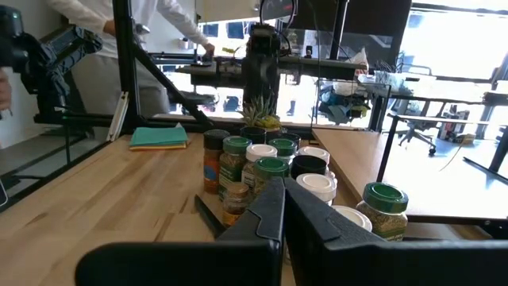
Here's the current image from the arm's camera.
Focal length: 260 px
Prompt: Looking at this wrist camera image, in which direction, left or right, would the black cap @ [216, 135] have to be shifted to sit in line with the gripper?
(A) left (B) right
Response: (B) right

Prompt: Given a maximum fingertip travel of 400mm, is the white-capped jar @ [258, 150] out of reach of the gripper?
(A) Yes (B) No
Response: (B) No

